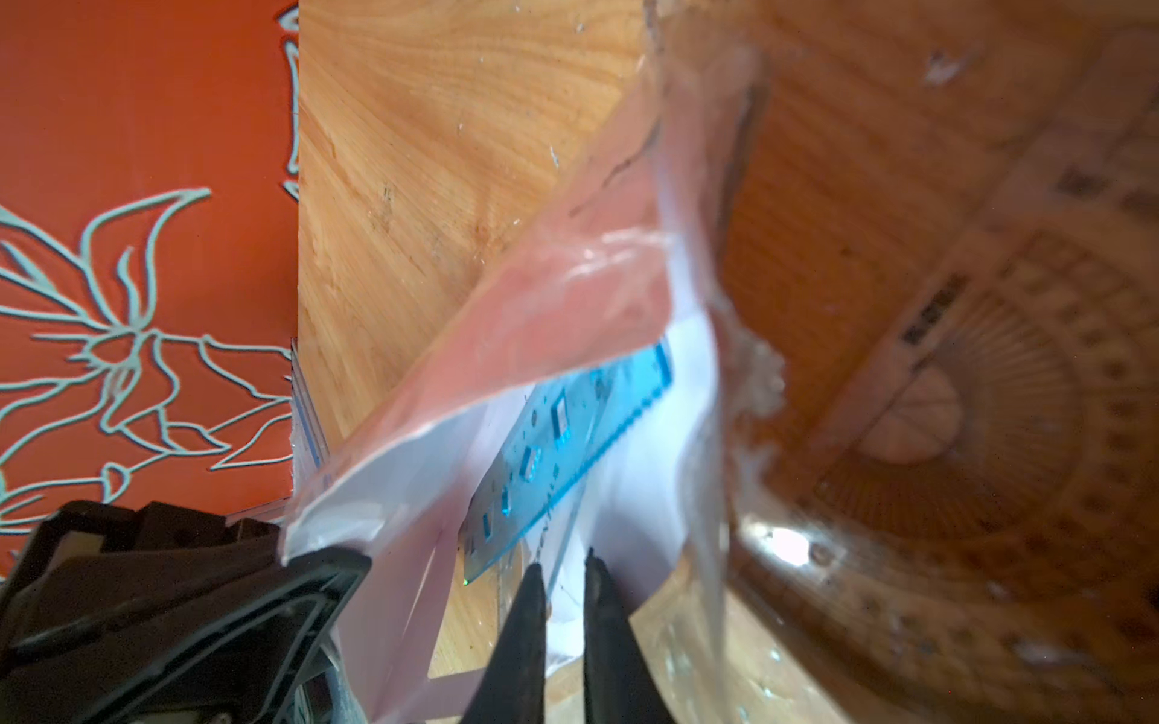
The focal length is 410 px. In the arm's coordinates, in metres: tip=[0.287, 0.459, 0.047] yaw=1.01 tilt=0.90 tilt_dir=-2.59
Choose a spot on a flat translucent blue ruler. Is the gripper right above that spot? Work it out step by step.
Flat translucent blue ruler: pixel (565, 439)
Going straight down, the gripper lands at: (582, 577)
Offset right in the image ≈ -0.010 m
Offset up in the image ≈ 0.029 m
Image right, in the arm's axes = (cos(yaw), sin(yaw)) = (cos(1.01), sin(1.01)) = (0.532, 0.847)
Image up, in the arm's axes = (-sin(yaw), cos(yaw)) = (-0.847, 0.532)
Move = offset right × image right + offset up × image up = -0.010 × (0.532, 0.847) + 0.029 × (-0.847, 0.532) = (-0.030, 0.007) m
Goal = tip + move = (0.287, 0.459) + (-0.030, 0.007) = (0.257, 0.466) m
Length of the move = √((-0.030)² + 0.007²) = 0.031 m
Lined up (within 0.02 m)? 0.031 ≥ 0.02, so no
